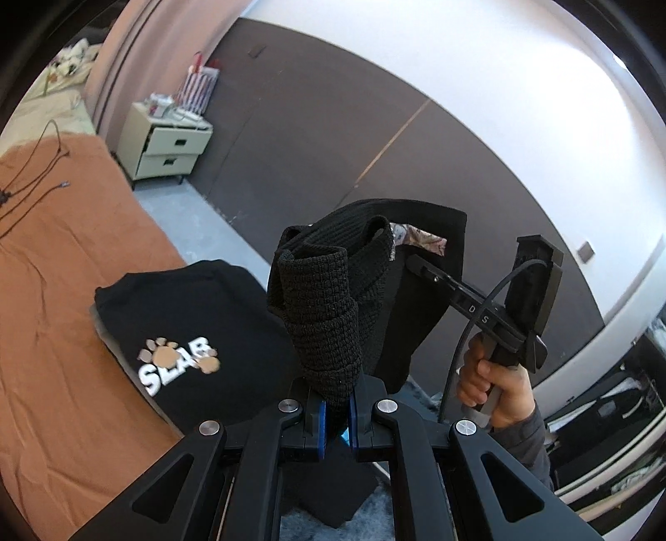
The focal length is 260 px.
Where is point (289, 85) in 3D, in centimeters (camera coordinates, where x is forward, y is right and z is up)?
(93.4, -21.1, 97.1)

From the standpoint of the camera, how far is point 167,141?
2.881 feet

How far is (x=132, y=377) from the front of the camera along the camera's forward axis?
217 mm

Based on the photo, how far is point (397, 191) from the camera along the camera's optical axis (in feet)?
3.27

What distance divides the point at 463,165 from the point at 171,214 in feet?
4.45

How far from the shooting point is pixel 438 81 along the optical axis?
0.76 metres

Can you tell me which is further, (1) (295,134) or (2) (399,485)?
(1) (295,134)

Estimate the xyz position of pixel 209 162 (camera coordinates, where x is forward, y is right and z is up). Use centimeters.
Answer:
(119.4, -69.4, 71.1)

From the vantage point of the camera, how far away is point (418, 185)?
0.96 metres

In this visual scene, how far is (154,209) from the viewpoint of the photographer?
1.00 m

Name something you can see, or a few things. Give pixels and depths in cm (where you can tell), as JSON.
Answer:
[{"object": "bed", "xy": [62, 291]}, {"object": "pale bedside cabinet", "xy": [164, 144], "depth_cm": 88.0}]

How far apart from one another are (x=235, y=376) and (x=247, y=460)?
0.25 metres

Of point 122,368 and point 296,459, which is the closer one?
point 296,459

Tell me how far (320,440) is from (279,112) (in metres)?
1.31

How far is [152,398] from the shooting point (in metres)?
0.21

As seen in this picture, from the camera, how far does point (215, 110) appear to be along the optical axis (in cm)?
106.9

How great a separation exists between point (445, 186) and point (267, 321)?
91.4cm

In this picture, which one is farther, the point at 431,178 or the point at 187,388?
the point at 431,178
